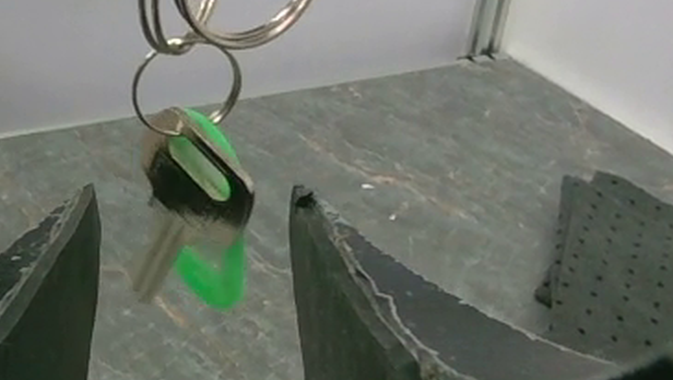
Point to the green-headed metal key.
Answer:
(211, 174)

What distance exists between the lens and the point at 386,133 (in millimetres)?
812

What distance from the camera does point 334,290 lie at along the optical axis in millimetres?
98

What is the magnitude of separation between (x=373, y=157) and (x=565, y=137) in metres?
0.213

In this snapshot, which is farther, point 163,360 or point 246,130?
point 246,130

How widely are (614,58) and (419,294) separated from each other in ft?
2.882

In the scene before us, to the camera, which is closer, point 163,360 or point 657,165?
point 163,360

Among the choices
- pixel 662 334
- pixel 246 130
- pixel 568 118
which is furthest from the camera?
pixel 568 118

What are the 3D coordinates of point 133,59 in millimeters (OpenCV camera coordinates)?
(-220, -140, 833)

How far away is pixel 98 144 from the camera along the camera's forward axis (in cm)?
72.9

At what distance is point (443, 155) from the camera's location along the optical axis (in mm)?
789

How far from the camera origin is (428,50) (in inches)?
41.12

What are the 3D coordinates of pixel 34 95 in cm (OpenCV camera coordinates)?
(-31.8, -9.9, 79.5)

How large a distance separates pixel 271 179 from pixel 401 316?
635 mm

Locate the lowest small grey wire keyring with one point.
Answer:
[181, 87]

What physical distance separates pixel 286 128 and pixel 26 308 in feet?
2.351

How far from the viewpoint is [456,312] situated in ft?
0.306

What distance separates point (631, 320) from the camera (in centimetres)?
59.2

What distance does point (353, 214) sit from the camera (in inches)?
27.09
